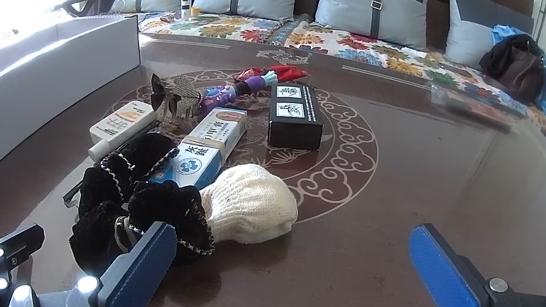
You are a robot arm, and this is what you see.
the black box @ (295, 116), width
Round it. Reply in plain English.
For the black box @ (295, 116), the width is 0.06 m.
